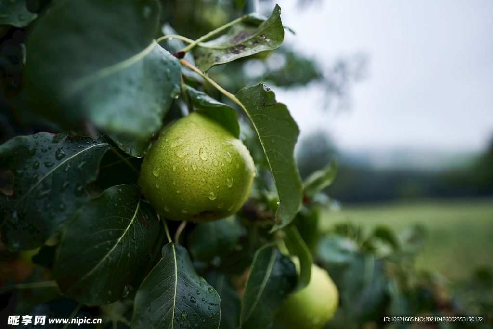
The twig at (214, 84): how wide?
Somewhere near 0.2 centimeters.
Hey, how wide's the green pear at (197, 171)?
I'd say 6.1 centimeters.
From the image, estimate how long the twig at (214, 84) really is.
Around 4.7 centimeters long.
